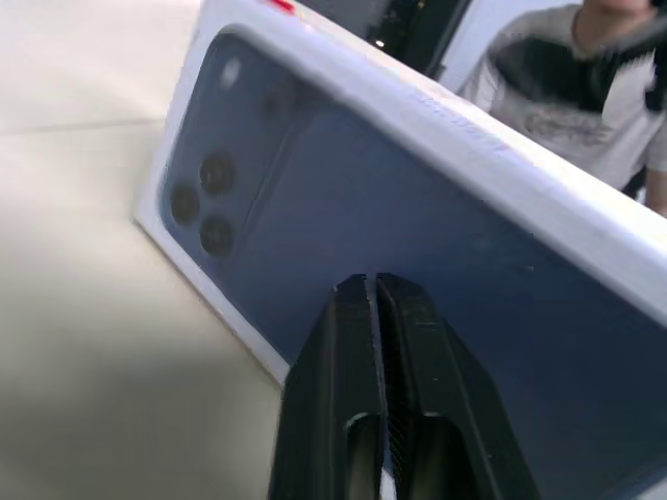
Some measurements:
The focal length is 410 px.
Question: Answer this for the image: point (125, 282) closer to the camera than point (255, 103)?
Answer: No

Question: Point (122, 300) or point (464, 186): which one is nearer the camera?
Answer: Point (464, 186)

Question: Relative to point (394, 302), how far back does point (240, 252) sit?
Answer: Around 0.053 m

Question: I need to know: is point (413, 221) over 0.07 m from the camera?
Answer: Yes

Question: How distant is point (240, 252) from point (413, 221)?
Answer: Around 0.062 m

